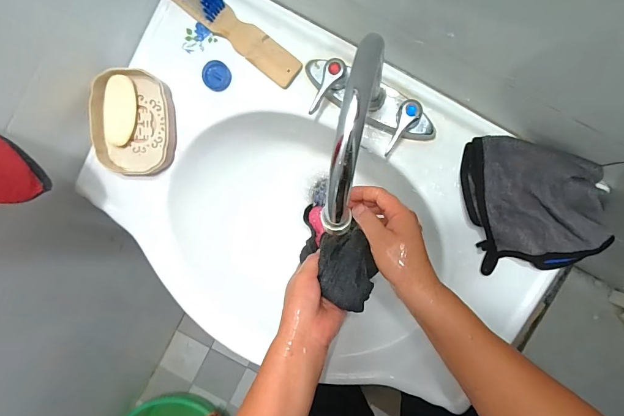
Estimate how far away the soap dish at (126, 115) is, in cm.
45.7
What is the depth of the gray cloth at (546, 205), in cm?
42.2
